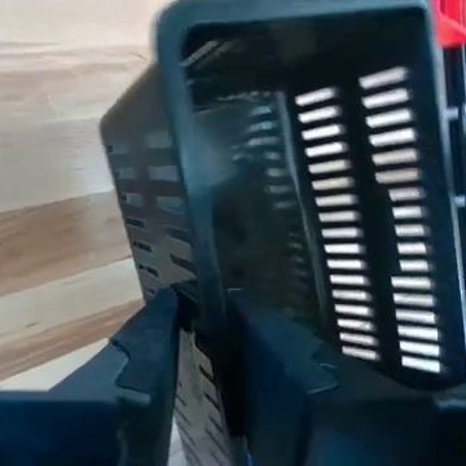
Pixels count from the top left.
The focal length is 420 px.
How far are the fingers' ends from the red basket at (451, 25) in centimetres? Reply in plain English.
=> Straight-line range from the fingertips to the red basket at (451, 25): 44.8 cm.
How far am I from the black basket at (273, 135), measured at the fingertips in centimetres? Answer in a sentence.
=> The black basket at (273, 135) is located 10.3 cm from the end effector's fingertips.
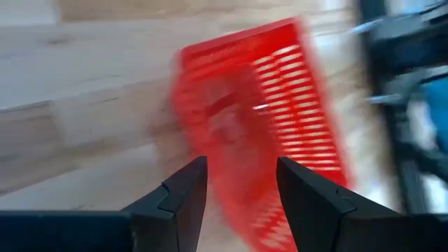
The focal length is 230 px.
How far are the fingers' ends from the red basket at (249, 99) in centimetres? Reply in plain English.
=> Straight-line range from the fingertips to the red basket: 11.5 cm.
